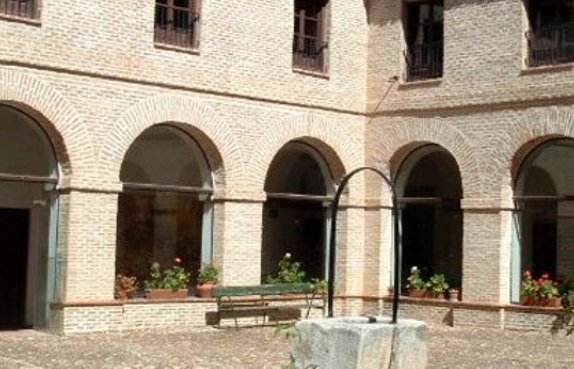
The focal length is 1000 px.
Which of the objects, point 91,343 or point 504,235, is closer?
point 91,343

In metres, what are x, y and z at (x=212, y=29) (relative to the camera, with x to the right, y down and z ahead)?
(-1.30, -2.71, 17.47)

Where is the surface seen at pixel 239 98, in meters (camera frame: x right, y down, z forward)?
(-0.84, -1.55, 17.90)

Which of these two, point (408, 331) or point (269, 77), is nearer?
point (408, 331)

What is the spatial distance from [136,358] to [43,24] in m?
5.53

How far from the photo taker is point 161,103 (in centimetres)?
1686

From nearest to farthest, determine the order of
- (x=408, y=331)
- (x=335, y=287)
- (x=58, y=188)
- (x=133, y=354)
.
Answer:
1. (x=408, y=331)
2. (x=133, y=354)
3. (x=58, y=188)
4. (x=335, y=287)

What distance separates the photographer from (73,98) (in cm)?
1580

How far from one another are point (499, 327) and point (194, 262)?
6.73m

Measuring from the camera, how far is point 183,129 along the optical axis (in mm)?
17594

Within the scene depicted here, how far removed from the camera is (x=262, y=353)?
46.2 feet

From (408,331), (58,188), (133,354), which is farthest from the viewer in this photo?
(58,188)

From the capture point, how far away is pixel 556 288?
17289 mm

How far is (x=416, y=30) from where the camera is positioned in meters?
19.5

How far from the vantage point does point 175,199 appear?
21356 mm

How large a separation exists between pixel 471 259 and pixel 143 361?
7356 mm

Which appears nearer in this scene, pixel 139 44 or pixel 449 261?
pixel 139 44

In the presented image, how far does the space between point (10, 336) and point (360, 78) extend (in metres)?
8.42

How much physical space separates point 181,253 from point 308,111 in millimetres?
4518

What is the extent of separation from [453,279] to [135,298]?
6.60m

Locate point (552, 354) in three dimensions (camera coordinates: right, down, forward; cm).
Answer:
(382, 245, 1427)

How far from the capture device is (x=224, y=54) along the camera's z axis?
1763 cm

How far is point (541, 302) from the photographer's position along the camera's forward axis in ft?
56.8
